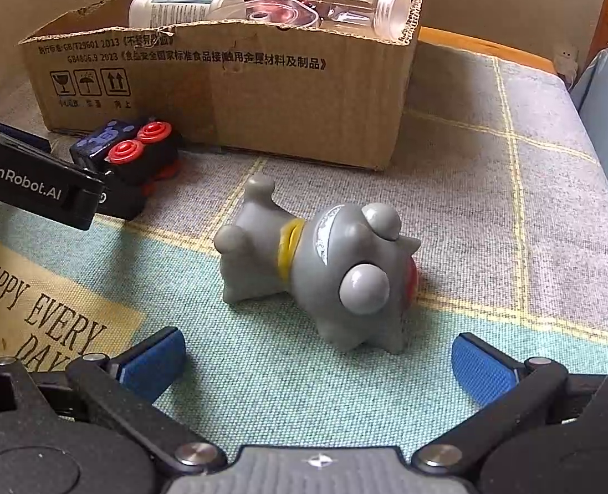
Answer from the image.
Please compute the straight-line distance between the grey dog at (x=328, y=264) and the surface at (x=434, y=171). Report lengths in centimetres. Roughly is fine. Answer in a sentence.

Taking depth into account, the grey dog at (x=328, y=264) and the surface at (x=434, y=171) are 12 cm apart.

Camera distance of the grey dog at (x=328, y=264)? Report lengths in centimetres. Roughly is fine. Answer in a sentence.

Measured from the camera, the grey dog at (x=328, y=264) is 13 cm away.

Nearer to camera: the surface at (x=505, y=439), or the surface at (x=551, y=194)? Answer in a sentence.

Between the surface at (x=505, y=439) and the surface at (x=551, y=194), the one more in the foreground is the surface at (x=505, y=439).

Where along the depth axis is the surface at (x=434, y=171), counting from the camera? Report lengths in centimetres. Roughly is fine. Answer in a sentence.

In this image, the depth of the surface at (x=434, y=171) is roughly 23 cm.

